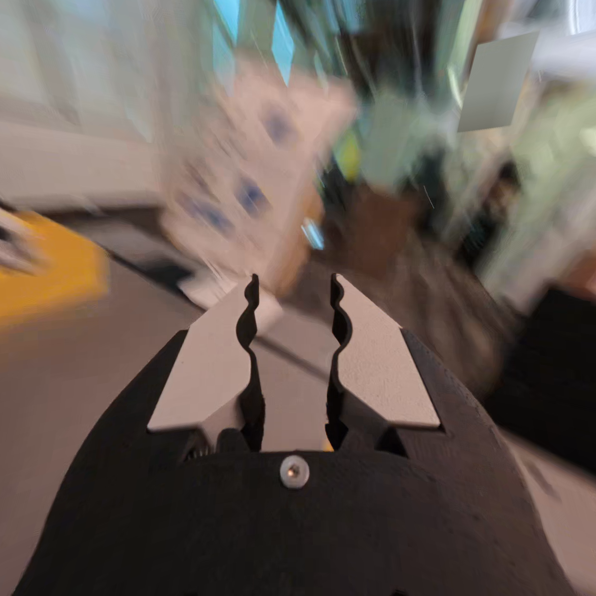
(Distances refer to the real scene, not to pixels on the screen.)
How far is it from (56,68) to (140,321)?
3136 millimetres

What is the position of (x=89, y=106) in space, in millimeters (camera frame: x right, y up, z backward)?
(-2044, 1871, -2448)

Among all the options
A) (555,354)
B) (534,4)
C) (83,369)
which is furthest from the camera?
(534,4)

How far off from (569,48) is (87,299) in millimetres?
4298

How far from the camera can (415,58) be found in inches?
168.51

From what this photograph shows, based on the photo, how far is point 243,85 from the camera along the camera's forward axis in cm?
54.7

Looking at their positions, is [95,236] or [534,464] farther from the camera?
[95,236]

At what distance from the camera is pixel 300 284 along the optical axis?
2464 mm

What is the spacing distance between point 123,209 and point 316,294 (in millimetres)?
2507

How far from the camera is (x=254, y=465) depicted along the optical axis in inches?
2.00

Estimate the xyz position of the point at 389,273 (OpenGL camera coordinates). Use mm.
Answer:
(1008, 272, -2758)

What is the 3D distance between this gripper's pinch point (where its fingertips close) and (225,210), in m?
0.45

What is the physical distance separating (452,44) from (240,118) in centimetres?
494.4

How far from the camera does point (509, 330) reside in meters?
2.80

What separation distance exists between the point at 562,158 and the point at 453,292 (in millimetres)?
2232

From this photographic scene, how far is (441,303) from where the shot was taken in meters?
2.97

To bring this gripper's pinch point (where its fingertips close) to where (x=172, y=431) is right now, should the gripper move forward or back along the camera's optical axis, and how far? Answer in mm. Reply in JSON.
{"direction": "back", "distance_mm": 91}

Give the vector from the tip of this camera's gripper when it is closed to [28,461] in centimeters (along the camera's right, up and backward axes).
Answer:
(-32.3, -21.1, -14.9)

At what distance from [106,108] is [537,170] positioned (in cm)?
572.4

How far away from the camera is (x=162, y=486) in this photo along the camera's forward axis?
0.157 ft

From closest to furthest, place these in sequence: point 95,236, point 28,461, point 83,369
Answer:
point 28,461
point 83,369
point 95,236

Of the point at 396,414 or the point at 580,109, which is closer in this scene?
the point at 396,414

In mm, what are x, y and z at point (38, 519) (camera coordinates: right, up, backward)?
(-274, -234, -265)

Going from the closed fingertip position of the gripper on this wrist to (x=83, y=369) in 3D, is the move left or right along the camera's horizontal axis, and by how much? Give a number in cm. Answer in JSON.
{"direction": "left", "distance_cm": 35.6}

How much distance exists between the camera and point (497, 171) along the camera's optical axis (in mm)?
4205

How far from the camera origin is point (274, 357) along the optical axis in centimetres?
55.3

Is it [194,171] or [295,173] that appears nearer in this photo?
[295,173]
